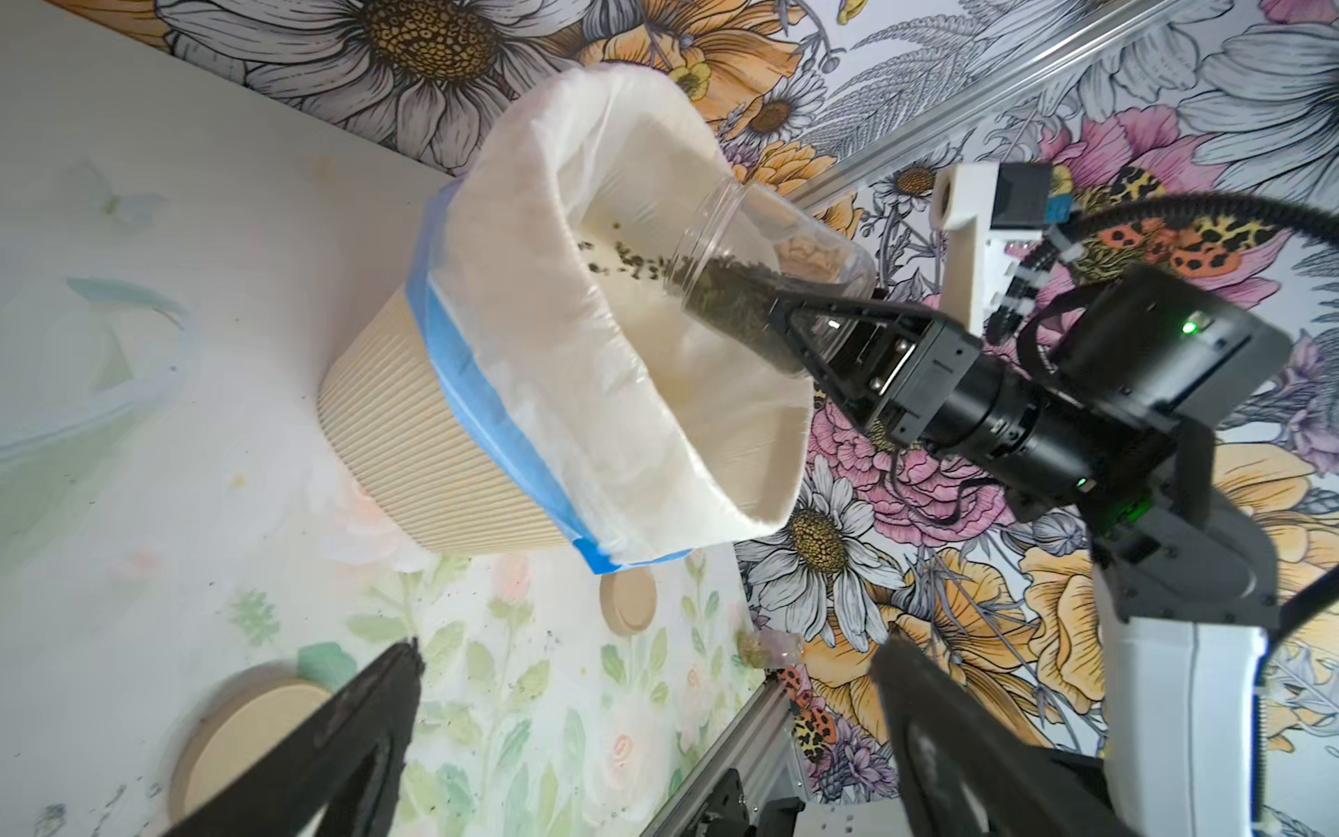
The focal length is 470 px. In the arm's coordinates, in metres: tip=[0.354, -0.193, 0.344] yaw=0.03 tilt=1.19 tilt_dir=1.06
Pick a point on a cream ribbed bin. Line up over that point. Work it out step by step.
Cream ribbed bin: pixel (411, 455)
Going straight down, the gripper lands at: (216, 659)
Gap right in the image ≈ 0.046 m
Gap up in the image ≈ 0.114 m
Image right, in the arm's axes = (cos(yaw), sin(yaw)) = (cos(0.03), sin(0.03)) = (1.000, 0.030)
Image up, in the arm's axes = (-sin(yaw), cos(yaw)) = (-0.030, 1.000)
Move = gap right × image right + gap up × image up = 0.046 × (1.000, 0.030) + 0.114 × (-0.030, 1.000) = (0.043, 0.115) m
New position = tip + move = (0.354, -0.193) + (0.043, 0.115) = (0.397, -0.078) m
Distance to move = √(0.043² + 0.115²) = 0.123 m
Lined up before the move (within 0.02 m)? 0.123 ≥ 0.02, so no
